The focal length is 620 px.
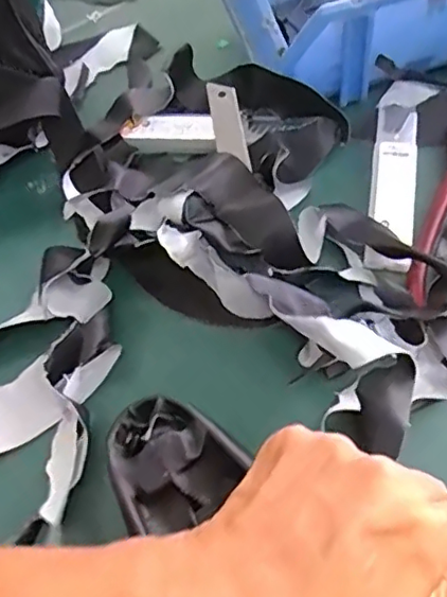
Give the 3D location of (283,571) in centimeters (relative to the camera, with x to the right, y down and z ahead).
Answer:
(1.8, 8.1, 19.0)

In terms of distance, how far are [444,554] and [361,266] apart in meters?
0.175

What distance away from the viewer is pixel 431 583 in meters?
0.190

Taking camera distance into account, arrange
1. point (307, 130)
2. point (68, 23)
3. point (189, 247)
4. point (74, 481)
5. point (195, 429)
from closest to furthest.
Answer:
point (195, 429), point (74, 481), point (189, 247), point (307, 130), point (68, 23)

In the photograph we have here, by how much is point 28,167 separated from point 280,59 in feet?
0.580

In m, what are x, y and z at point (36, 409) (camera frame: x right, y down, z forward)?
(-0.093, 0.055, 0.322)

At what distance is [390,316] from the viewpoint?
311 millimetres

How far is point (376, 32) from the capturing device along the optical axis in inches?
13.94

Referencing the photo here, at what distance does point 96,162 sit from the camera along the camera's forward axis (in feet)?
1.299

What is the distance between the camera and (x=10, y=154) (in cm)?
40.2

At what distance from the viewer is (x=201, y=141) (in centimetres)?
38.6

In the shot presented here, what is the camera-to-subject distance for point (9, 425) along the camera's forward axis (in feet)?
1.055

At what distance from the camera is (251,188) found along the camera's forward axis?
355mm

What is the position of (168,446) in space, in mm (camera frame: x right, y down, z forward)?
(-23, 63, 270)

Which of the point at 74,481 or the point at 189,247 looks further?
the point at 189,247

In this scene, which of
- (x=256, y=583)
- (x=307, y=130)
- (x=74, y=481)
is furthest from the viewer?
(x=307, y=130)

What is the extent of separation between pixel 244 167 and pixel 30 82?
14.0 centimetres

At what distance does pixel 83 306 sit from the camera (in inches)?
13.91

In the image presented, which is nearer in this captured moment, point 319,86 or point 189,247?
point 189,247

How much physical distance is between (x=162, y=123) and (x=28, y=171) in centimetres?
9.3

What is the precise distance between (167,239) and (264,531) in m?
0.176

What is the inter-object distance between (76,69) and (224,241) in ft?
0.652
